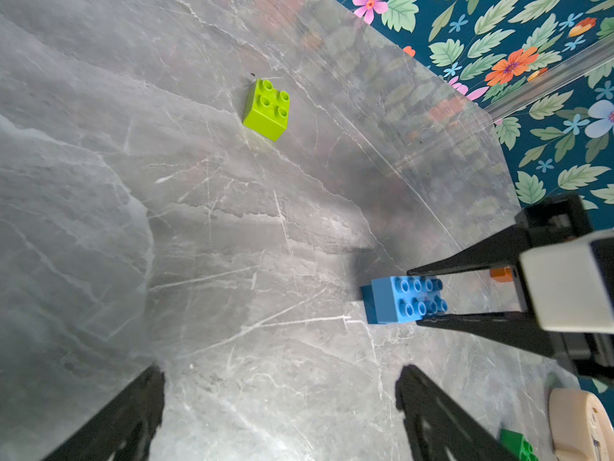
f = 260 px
Input: Tell me how far into the scene the surface at x=201, y=171 sits, measured from the camera.
A) 1660mm
B) 784mm
C) 370mm
D) 175mm
Output: D
Input: Guess how far the surface at x=89, y=139 is from the lens.
A) 80mm
B) 138mm
Output: B
Input: Does the camera see the surface at x=144, y=346 from a shorter distance than the surface at x=357, y=30?
A) No
B) Yes
Output: B
